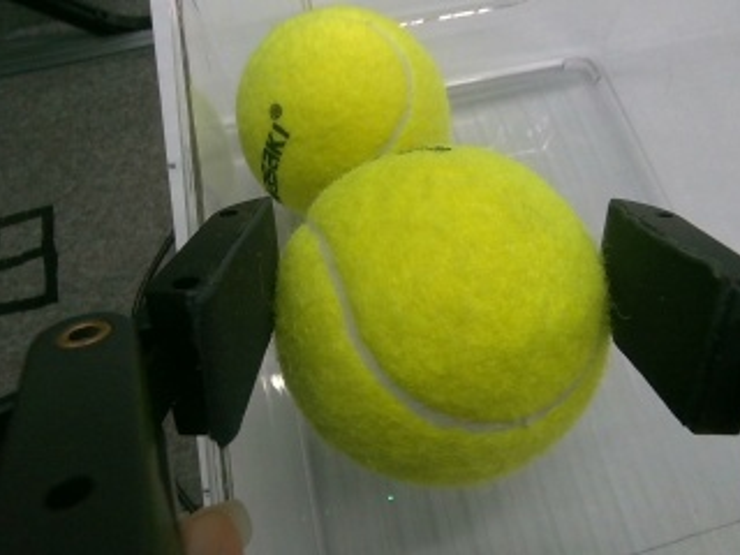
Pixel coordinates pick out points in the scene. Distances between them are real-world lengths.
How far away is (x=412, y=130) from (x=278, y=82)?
4.0cm

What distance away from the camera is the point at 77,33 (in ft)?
3.934

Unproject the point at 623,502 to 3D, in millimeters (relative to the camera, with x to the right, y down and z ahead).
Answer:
(77, 69, 146)

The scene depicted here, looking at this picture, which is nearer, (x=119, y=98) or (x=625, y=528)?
(x=625, y=528)

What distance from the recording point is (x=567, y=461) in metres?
0.151

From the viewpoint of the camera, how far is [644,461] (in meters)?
0.150

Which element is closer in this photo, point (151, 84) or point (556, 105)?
point (556, 105)

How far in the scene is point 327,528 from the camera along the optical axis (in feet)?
0.488

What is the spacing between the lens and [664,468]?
0.488 ft

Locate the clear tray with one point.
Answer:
(729, 128)

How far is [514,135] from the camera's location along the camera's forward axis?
196mm

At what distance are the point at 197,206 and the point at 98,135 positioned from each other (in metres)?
1.093

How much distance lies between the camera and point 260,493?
15.3 centimetres

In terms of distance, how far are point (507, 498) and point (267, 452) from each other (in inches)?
2.95

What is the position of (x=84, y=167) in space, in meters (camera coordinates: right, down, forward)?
(-0.582, -0.225, 1.067)

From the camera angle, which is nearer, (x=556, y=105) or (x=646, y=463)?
(x=646, y=463)

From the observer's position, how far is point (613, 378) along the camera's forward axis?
6.29 inches

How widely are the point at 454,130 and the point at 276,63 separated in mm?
82
